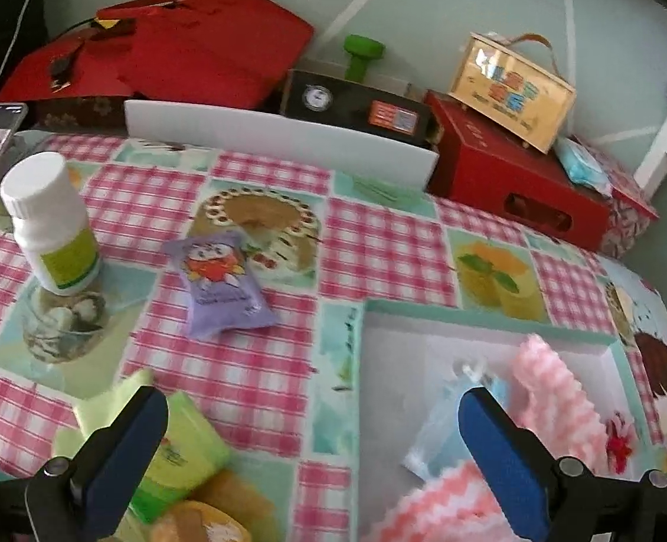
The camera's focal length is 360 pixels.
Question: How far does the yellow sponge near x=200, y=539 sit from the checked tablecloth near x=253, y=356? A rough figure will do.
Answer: 5 in

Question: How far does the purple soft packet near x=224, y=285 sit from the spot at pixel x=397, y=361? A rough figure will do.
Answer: 5 in

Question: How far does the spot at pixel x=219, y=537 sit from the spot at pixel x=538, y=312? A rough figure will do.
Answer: 13 in

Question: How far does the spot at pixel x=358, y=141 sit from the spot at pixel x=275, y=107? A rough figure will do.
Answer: 4 in

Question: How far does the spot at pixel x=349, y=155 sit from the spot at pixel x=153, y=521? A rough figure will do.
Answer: 16 in

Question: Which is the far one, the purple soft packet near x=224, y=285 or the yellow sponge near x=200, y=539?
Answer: the purple soft packet

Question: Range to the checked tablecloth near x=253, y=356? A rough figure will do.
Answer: 9 in

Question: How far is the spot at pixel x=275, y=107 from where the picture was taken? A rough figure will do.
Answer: 16 in

